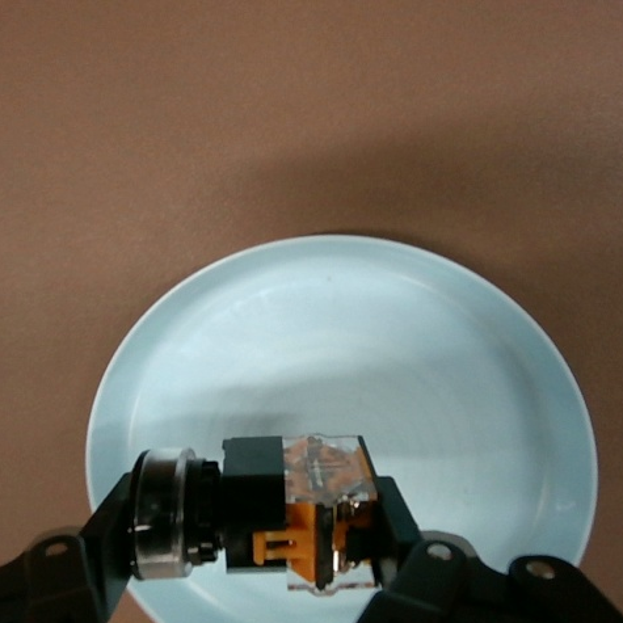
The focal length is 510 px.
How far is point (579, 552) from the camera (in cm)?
17.9
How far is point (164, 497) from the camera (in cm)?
13.0
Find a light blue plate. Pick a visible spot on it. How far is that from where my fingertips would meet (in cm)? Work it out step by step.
Where the fingertips would meet: pixel (258, 512), depth ≈ 16.4 cm
Light blue plate: pixel (331, 335), depth ≈ 18.8 cm
Ahead = object depth − fingertip depth = 18.8 − 16.4 = 2.4 cm
Right of the fingertips ≈ 2.5 cm
Down from the fingertips ≈ -5.7 cm
Distance = √(ahead² + right² + down²) = √(2.4² + 2.5² + (-5.7)²) = 6.7 cm
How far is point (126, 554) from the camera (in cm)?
13.3
